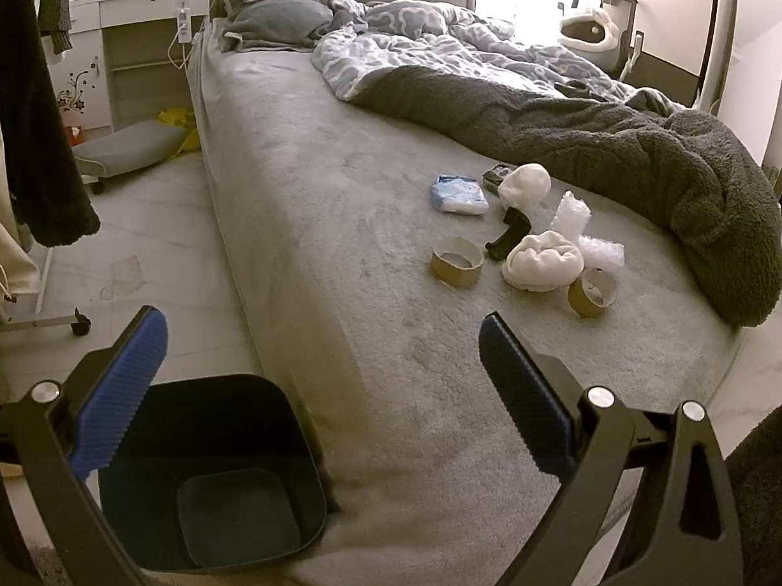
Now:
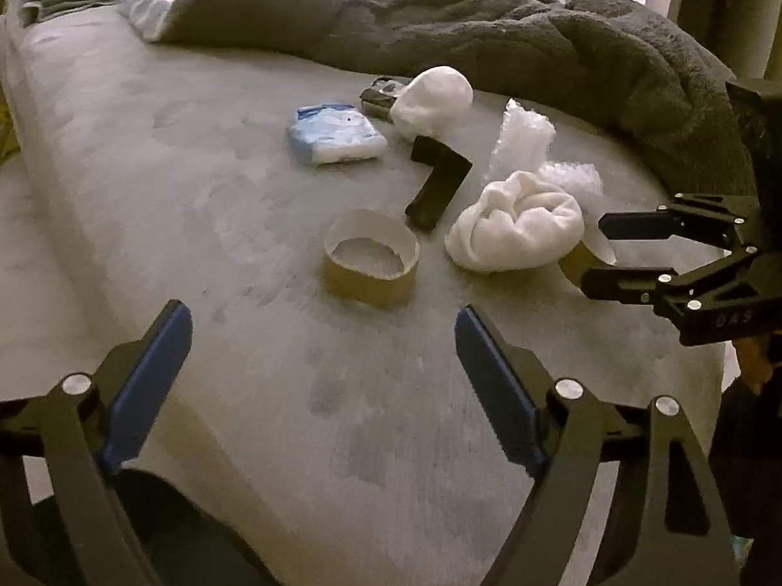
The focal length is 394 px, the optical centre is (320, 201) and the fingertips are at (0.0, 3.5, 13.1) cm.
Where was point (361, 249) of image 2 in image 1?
[454, 257]
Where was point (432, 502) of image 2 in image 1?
[448, 384]
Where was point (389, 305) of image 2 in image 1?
[459, 287]
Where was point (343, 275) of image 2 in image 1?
[439, 264]
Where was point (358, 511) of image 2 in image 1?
[408, 379]
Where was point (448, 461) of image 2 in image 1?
[463, 365]
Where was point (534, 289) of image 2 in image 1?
[547, 304]
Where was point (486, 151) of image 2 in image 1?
[548, 223]
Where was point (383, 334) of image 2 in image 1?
[450, 299]
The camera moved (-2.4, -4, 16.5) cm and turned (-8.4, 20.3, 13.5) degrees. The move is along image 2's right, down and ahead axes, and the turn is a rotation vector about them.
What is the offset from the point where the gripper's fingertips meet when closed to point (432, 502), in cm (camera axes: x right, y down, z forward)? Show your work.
In image 1: (448, 384)
Lens distortion: too large to triangulate
Depth ≈ 11.4 cm
Right of the camera ≈ 4.3 cm
Down from the camera ≈ 11.7 cm
Offset = (right, down, depth) − fingertips = (4.3, 11.7, 11.4) − (0.0, 3.5, 13.1) = (4.3, 8.2, -1.7) cm
Between the fingers? no
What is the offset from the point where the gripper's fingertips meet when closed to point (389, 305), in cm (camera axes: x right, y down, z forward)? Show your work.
In image 1: (459, 287)
Lens distortion: small
Corrected for the turn = (459, 287) rotated by (8.4, -20.3, -13.5) degrees = (322, 208)
Shift in y = 208 − 305 = -97 px
Pixels from centre = 208 − 201 = 7 px
Depth = (focal length × move down − pixels from centre × move ahead) / shift = (394 × (-4) − 7 × 16.5) / (-97) = (-1576 − 115.5) / (-97) = -1691.5 / (-97) = 17.4 cm
Right of the camera ≈ 3.2 cm
Down from the camera ≈ 4.8 cm
Offset = (right, down, depth) − fingertips = (3.2, 4.8, 17.4) − (0.0, 3.5, 13.1) = (3.2, 1.3, 4.3) cm
Between the fingers? no
